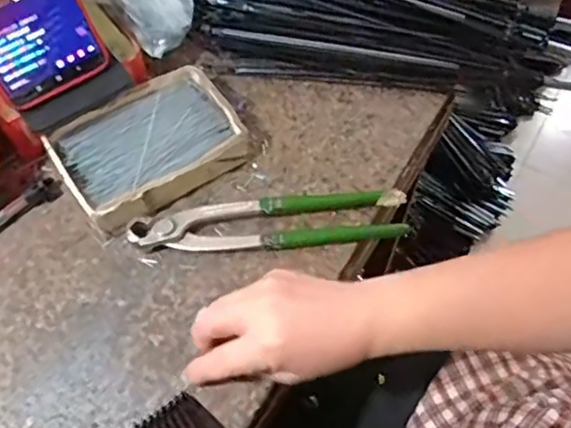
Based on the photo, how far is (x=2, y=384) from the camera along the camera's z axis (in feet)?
1.337

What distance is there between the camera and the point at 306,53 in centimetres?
52.4

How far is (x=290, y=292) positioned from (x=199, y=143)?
15.2cm

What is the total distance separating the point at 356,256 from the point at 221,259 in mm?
103

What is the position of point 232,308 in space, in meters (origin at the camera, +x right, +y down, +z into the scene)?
(-0.032, 0.057, 0.373)

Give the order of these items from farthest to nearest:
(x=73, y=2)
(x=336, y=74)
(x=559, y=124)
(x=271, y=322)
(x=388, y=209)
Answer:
(x=559, y=124), (x=336, y=74), (x=388, y=209), (x=73, y=2), (x=271, y=322)

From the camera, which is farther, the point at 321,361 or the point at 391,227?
the point at 391,227

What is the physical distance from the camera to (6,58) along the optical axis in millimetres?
413

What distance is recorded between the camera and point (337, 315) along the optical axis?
14.76 inches

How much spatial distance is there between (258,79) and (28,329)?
26.5cm

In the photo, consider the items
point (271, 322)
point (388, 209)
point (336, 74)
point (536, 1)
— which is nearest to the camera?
point (271, 322)

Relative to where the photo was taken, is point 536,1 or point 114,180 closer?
point 114,180

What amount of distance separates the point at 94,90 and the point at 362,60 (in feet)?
0.727

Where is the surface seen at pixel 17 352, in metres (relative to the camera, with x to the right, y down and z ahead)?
(-0.176, 0.091, 0.417)

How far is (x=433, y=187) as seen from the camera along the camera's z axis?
1184mm

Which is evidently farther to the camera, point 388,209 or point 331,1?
point 331,1

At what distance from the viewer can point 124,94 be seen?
0.466m

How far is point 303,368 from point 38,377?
0.175m

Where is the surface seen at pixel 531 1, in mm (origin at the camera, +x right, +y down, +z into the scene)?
(654, -566, 1568)

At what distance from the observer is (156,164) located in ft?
1.484

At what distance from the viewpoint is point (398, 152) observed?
491mm

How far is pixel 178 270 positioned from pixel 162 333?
0.047 metres

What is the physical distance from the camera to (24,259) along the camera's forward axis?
0.447 metres
